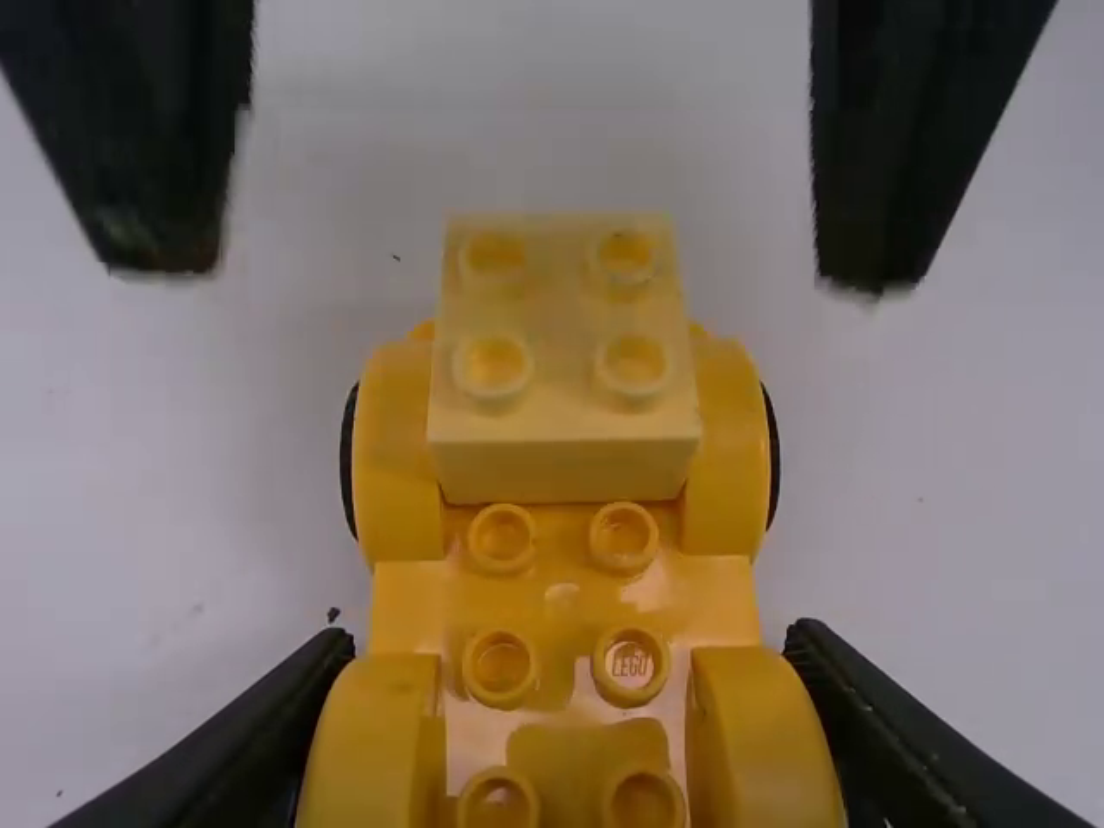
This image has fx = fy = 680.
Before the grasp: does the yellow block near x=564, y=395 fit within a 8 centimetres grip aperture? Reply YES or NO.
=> YES
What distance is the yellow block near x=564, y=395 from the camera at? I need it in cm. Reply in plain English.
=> Depth: 8.0 centimetres.
